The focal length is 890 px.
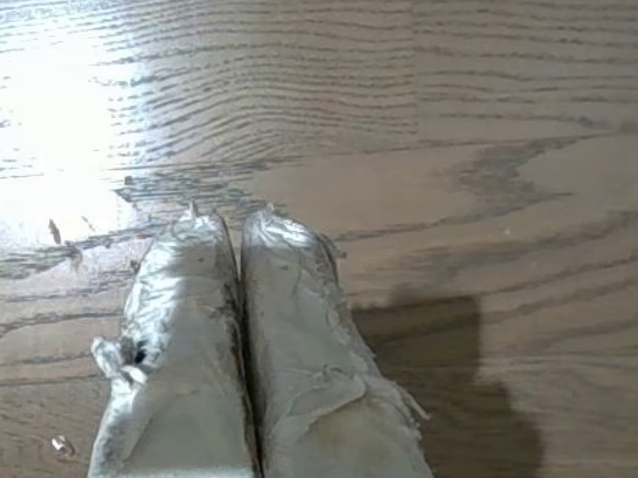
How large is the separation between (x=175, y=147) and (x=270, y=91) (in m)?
0.067

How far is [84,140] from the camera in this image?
537mm

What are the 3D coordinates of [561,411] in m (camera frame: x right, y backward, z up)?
(0.146, -0.577, -0.108)

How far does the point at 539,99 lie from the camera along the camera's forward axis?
1.872 feet

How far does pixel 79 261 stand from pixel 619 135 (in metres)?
0.336

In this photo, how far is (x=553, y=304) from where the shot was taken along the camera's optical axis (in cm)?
57.4

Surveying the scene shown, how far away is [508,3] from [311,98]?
129mm

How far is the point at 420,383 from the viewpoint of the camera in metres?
0.566

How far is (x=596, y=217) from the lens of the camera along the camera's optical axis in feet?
1.890

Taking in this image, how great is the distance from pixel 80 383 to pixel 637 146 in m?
0.368

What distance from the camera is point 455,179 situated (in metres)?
0.565

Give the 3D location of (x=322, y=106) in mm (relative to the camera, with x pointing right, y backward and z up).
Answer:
(-1, -555, 80)

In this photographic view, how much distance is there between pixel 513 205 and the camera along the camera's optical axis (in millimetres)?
570

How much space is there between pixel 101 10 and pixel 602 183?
321 mm

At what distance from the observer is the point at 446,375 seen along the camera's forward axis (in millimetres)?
567

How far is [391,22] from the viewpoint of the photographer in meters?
0.559

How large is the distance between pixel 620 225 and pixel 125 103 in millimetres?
309

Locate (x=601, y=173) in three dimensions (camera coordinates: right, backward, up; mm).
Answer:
(165, -576, 38)
